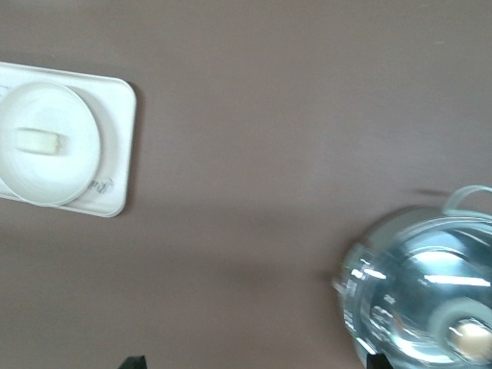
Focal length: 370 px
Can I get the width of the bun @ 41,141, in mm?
41mm, roughly.
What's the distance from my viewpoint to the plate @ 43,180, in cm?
It's 61.6cm away.
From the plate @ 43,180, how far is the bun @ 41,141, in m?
That's roughly 0.063m.
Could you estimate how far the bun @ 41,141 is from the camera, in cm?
60.6cm, roughly.
